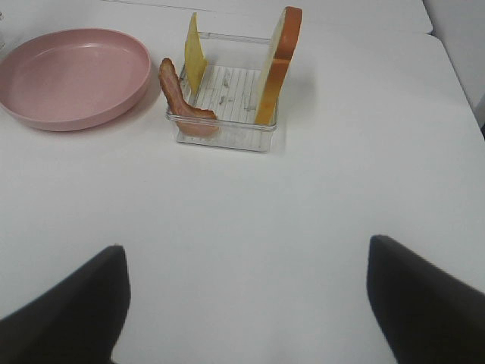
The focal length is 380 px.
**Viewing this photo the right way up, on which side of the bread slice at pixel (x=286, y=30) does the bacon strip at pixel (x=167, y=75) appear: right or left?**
Left

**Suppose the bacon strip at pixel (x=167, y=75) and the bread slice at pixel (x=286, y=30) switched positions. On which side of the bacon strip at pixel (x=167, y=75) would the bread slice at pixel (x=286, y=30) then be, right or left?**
Left

